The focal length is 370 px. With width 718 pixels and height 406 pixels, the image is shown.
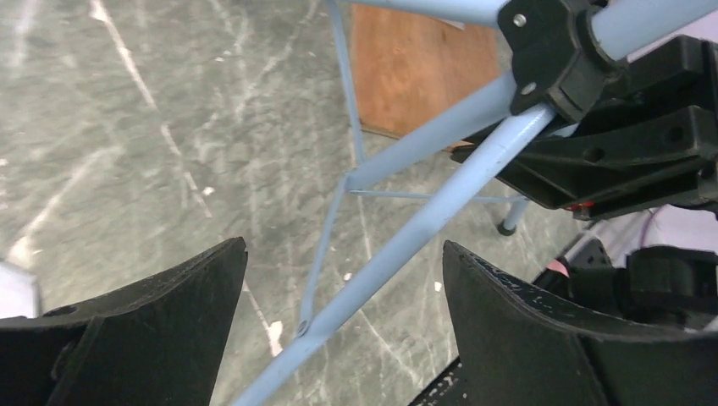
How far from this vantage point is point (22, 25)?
25.9 centimetres

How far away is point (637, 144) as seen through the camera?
0.563 feet

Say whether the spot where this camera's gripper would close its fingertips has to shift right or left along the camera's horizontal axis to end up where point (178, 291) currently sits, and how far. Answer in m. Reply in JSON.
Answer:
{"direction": "left", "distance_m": 0.040}

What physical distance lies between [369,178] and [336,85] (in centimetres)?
15.4

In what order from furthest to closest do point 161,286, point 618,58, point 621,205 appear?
1. point 621,205
2. point 618,58
3. point 161,286

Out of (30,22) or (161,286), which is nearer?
(161,286)

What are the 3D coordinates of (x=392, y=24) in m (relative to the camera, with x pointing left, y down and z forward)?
(-0.040, -0.209, 0.420)

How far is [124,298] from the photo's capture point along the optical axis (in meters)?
0.08

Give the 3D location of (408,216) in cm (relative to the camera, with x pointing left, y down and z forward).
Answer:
(-5.3, 1.2, 38.7)

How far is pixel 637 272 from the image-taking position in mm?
394

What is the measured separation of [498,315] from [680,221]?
730 millimetres

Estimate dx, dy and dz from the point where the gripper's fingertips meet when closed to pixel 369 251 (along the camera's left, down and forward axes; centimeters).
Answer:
(-1.7, 2.7, 20.6)

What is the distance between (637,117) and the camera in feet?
0.63

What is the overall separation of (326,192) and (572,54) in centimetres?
24.7

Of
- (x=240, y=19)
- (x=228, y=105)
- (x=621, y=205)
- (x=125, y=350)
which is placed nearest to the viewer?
(x=125, y=350)

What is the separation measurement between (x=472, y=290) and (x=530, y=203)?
43.0cm

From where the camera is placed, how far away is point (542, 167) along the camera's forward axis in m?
0.22

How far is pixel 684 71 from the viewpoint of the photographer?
0.17 m

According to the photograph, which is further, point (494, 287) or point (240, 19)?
point (240, 19)

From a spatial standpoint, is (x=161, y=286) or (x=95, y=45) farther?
(x=95, y=45)

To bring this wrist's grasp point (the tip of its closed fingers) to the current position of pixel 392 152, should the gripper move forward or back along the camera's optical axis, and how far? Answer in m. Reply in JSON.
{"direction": "forward", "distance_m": 0.095}

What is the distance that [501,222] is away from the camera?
17.77 inches

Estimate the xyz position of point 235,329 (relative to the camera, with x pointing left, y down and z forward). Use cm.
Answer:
(9.5, 9.7, 28.3)

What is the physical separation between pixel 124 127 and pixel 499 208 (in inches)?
15.84

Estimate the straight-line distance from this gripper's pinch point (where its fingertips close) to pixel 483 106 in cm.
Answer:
10.0

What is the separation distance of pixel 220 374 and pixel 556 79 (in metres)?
0.28

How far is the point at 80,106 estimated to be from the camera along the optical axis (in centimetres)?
26.5
